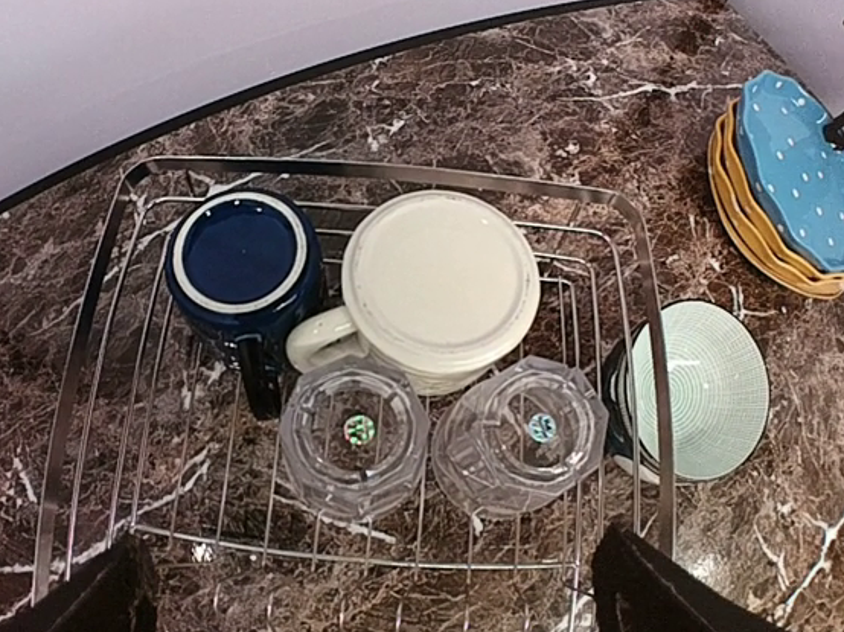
Printed on a clear overhead transparency and flipped over, which side of the cream mug seen at (439, 268) would the dark blue mug seen at (242, 265) show up on, right or left?
a) left
b) right

b

Compared with panning left, does panning the camera right carry less or more chance of the dark blue mug seen at (242, 265) blocking the middle of the view?
a) more
b) less

b

